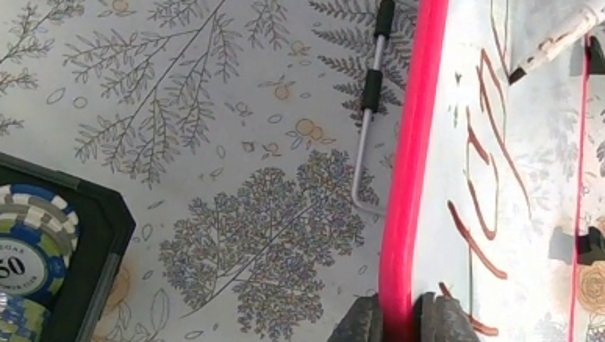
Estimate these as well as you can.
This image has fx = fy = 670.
Comparing the surface at [189, 146] and the surface at [474, 47], the smaller distance from the camera belongs to the surface at [474, 47].
The surface at [591, 185] sits 46.0 centimetres from the camera.
When the surface at [229, 339] and the surface at [455, 264] are compared by camera distance, the farther is the surface at [229, 339].
A straight line from the surface at [322, 178] to the surface at [474, 47] would be 22.0 centimetres long.
Along the camera's viewing axis, the surface at [322, 178] is 39.5 centimetres out.
The estimated depth of the surface at [300, 11] from the camera is 42.9 centimetres.
A string stretched from the surface at [455, 264] to the surface at [229, 339] would measure 20.7 centimetres.
